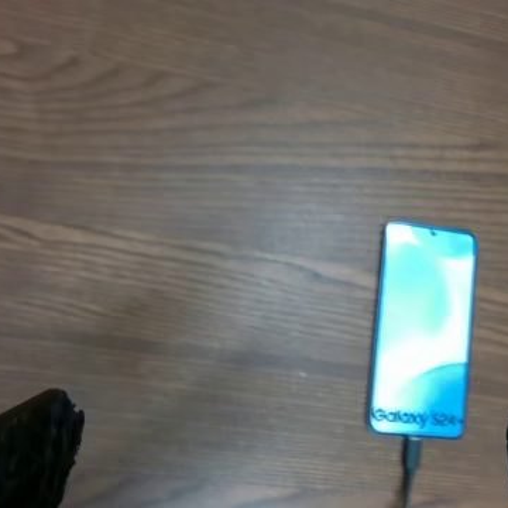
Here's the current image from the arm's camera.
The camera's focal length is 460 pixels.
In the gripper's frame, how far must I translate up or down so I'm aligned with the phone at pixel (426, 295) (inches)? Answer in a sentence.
In the gripper's own frame, the vertical correction needed to align with the phone at pixel (426, 295) is 4.3in down.
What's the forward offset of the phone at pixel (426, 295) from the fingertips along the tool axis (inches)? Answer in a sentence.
Only counting the approach direction, the phone at pixel (426, 295) is forward of the fingertip plane by 9.0in.
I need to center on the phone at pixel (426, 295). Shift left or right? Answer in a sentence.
The phone at pixel (426, 295) lies to the gripper's right.
